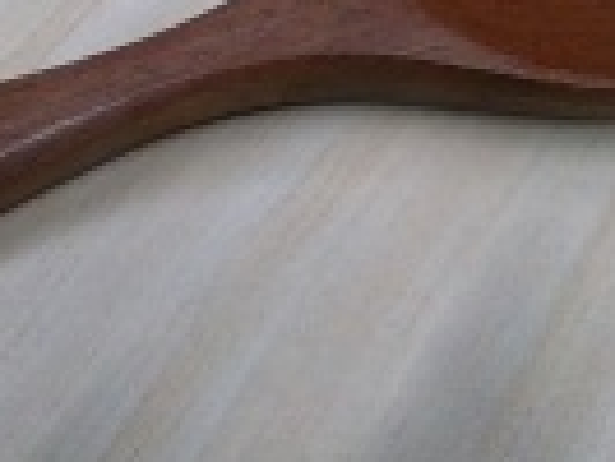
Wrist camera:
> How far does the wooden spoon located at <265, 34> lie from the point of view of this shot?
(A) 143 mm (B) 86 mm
(A)
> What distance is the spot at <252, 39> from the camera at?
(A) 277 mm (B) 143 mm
(B)
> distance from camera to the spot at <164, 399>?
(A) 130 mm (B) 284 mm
(A)
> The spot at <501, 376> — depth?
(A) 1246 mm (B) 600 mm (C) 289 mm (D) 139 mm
(D)
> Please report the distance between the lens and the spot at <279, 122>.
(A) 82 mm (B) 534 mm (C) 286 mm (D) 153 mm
(D)
